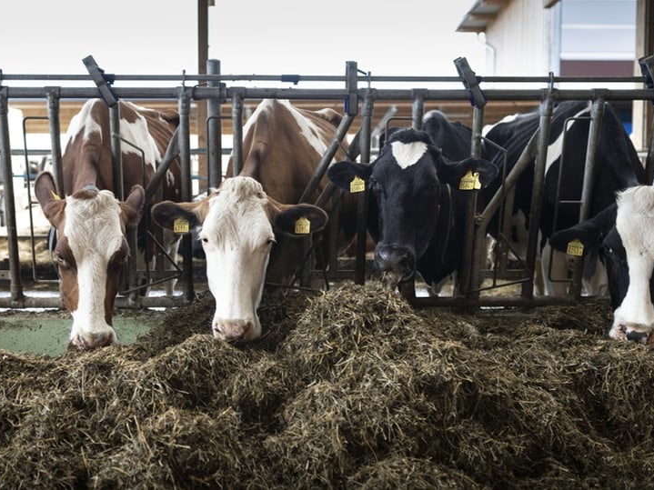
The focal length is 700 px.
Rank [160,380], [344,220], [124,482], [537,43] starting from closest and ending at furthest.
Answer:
[124,482] → [160,380] → [344,220] → [537,43]

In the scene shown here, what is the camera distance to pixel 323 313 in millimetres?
3380

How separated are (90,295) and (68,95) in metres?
1.55

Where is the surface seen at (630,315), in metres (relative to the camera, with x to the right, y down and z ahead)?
(1.76, 0.41, 4.05)

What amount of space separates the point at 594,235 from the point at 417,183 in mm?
1199

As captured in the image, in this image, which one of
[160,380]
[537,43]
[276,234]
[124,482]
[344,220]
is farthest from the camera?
[537,43]

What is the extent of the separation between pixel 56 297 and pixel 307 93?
2330 millimetres

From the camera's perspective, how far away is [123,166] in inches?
212

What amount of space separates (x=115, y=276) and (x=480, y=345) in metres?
2.12

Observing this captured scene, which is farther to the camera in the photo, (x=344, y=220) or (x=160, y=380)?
(x=344, y=220)

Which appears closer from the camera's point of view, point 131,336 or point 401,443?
point 401,443

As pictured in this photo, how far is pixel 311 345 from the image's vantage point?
322 centimetres

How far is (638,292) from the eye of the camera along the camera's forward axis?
410 cm

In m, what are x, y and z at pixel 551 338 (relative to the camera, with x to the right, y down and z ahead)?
(1.24, 0.52, 3.88)

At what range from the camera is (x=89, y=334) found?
3851 mm

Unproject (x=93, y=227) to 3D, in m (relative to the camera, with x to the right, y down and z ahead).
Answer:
(-1.33, -0.10, 4.03)

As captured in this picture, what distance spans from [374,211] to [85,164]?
210 centimetres

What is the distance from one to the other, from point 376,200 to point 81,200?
203 cm

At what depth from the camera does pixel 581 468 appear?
2837 mm

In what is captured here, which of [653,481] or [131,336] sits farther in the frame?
[131,336]

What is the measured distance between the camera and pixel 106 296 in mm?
4022

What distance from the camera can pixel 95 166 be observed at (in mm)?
4765

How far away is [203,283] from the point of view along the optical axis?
913 cm
